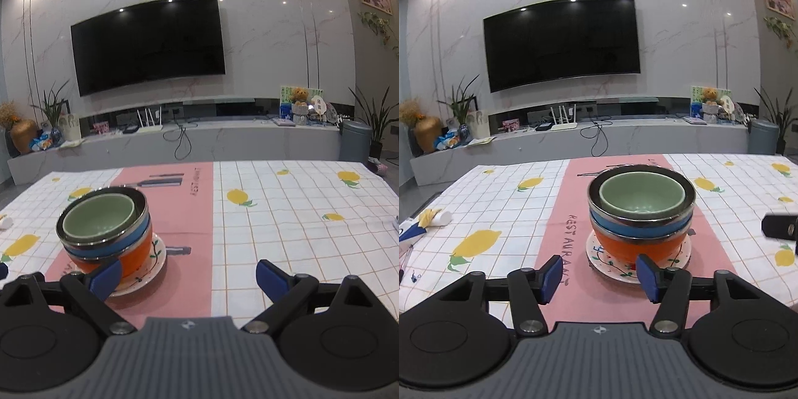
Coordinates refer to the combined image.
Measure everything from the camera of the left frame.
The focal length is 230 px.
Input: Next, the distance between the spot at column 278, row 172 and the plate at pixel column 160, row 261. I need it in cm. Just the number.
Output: 42.1
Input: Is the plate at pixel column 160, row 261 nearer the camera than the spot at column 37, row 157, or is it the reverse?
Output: plate at pixel column 160, row 261
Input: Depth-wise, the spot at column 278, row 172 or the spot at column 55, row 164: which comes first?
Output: spot at column 278, row 172
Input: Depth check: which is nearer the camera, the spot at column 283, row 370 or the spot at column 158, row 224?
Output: spot at column 283, row 370
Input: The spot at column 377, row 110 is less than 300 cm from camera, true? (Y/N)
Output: Y
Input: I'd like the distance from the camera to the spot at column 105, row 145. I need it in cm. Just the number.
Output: 163.7
